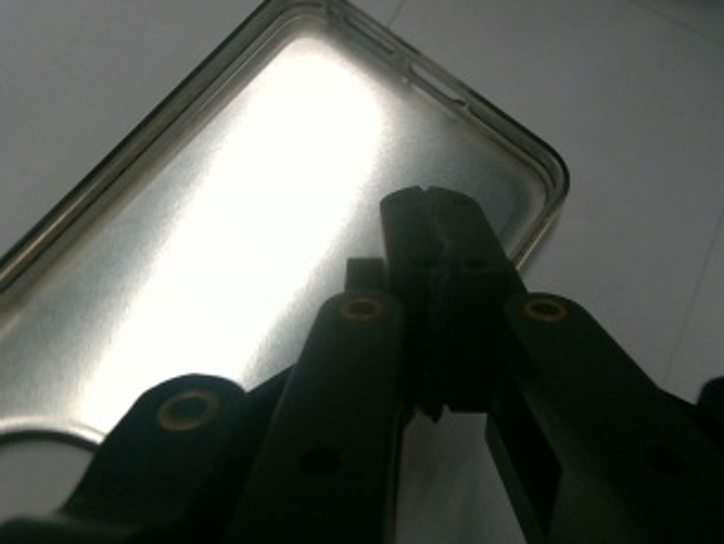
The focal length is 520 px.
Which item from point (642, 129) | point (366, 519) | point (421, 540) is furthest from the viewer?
point (642, 129)

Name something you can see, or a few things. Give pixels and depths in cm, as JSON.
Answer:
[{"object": "phone case", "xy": [243, 231], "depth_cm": 11.5}]

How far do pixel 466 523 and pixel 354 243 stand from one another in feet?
0.205

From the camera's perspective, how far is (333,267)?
11.3 cm

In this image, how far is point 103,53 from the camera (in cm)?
12.4

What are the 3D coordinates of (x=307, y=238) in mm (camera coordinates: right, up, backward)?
(-12, 7, -114)

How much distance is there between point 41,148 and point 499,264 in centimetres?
10.4

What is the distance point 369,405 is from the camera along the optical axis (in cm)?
6.1

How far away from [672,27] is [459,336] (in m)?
0.108

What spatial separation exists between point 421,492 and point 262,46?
0.352 ft

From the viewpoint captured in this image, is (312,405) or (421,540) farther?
(421,540)

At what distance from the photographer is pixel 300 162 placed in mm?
118

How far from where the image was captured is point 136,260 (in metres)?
0.113

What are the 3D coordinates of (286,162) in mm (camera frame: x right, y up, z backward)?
(-17, 25, -118)

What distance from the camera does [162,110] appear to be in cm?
12.1

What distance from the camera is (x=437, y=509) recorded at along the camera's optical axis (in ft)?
0.335

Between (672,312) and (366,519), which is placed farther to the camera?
(672,312)

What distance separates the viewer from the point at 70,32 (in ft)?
0.410
